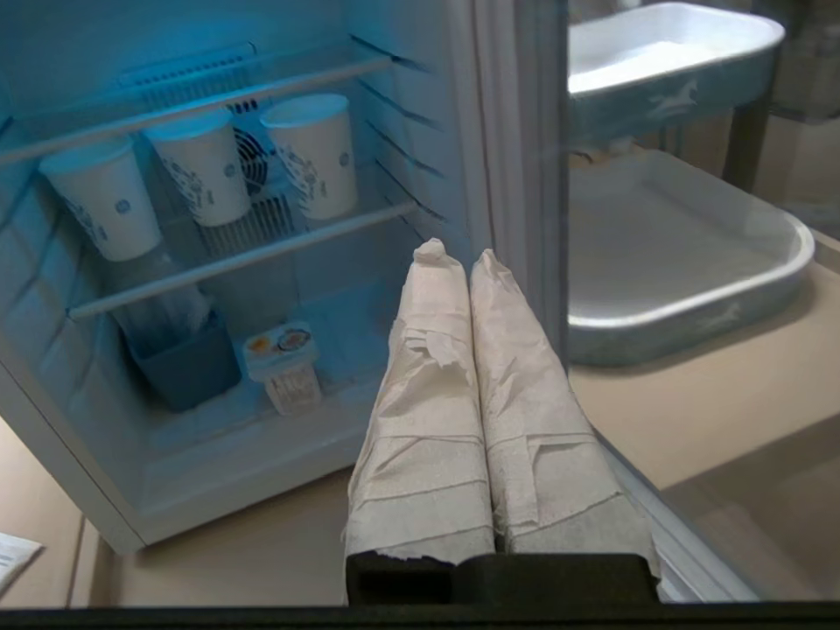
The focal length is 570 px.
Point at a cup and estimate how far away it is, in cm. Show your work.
Pixel: (306, 123)
Edge pixels: (298, 98), (349, 211)
Apparent size = √((349 − 298)² + (211 − 98)²) = 124 px
Real size ≈ 9.9 cm
Depth = focal length × real size ÷ apparent size = 570 × 9.9 ÷ 124 = 45.5 cm
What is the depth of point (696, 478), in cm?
47.6
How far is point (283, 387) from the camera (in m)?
0.490
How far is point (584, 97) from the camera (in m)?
0.521
